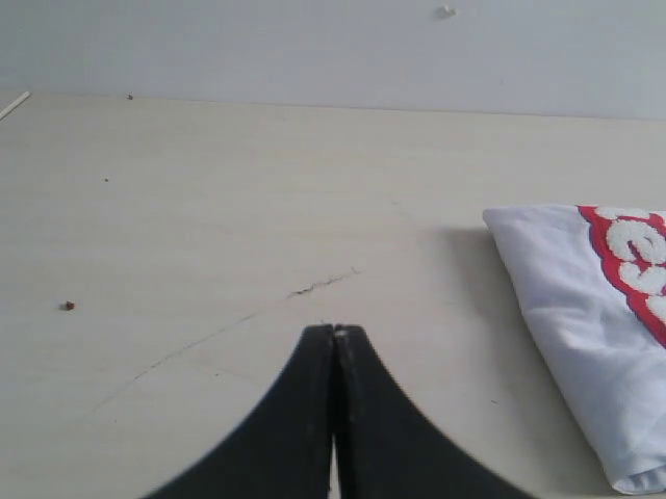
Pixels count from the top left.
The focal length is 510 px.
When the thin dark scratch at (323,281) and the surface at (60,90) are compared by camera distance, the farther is the surface at (60,90).
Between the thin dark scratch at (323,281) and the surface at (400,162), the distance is 216 millimetres.
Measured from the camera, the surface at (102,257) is 403 millimetres away.
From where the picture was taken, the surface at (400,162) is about 560 millimetres away.
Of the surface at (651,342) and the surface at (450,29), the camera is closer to the surface at (651,342).
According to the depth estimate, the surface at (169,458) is 274 millimetres from the camera.
